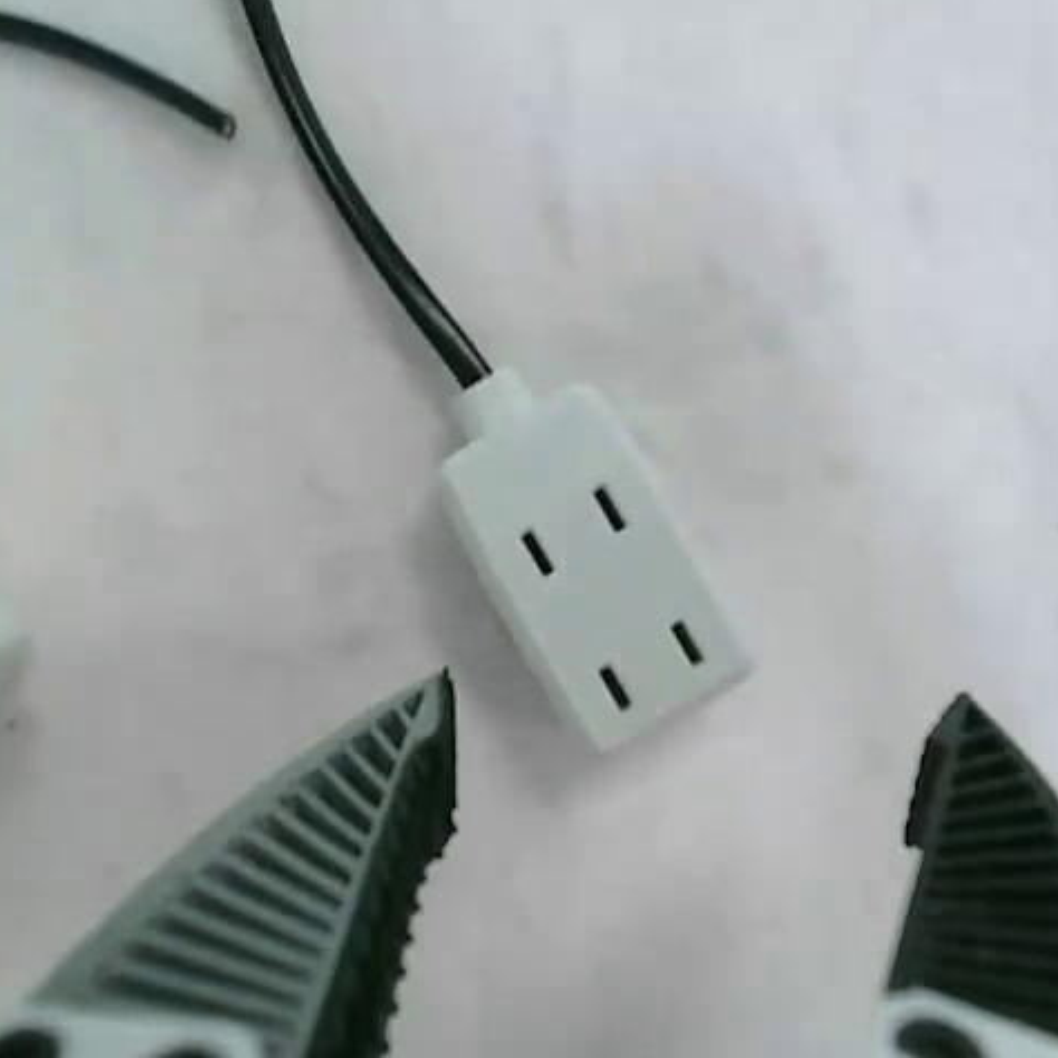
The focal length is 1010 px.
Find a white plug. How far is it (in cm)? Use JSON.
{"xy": [594, 583], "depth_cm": 14.8}
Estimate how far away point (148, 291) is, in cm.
14.0
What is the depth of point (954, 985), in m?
0.09
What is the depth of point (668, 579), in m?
0.15
